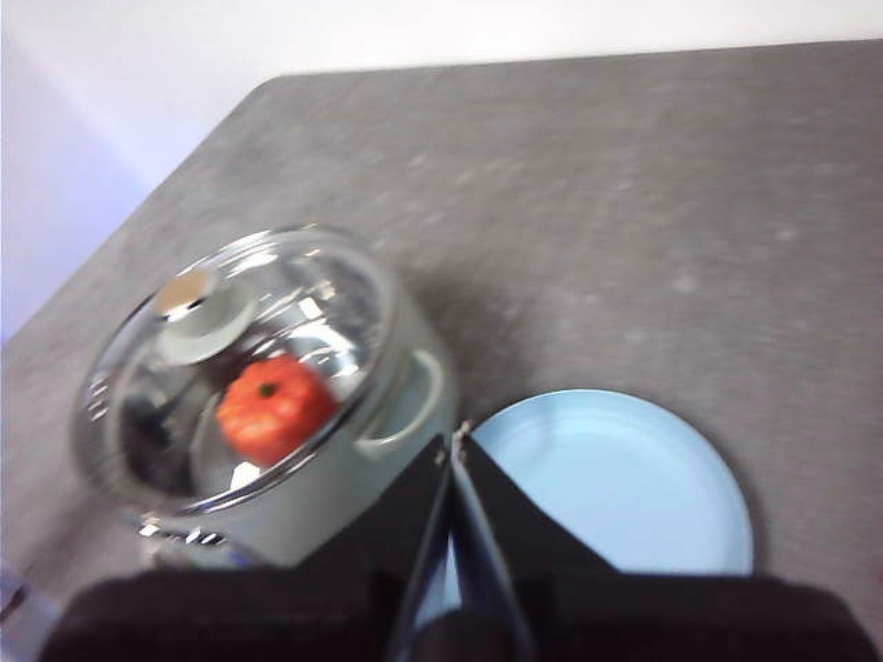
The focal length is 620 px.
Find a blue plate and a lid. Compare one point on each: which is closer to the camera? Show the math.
Blue plate: at (614, 468), depth ≈ 42.7 cm
Lid: at (265, 341), depth ≈ 52.6 cm
Comparison: 42.7 < 52.6
Answer: blue plate
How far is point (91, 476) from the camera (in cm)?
39.4
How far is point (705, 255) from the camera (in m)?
0.52
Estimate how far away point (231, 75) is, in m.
1.10
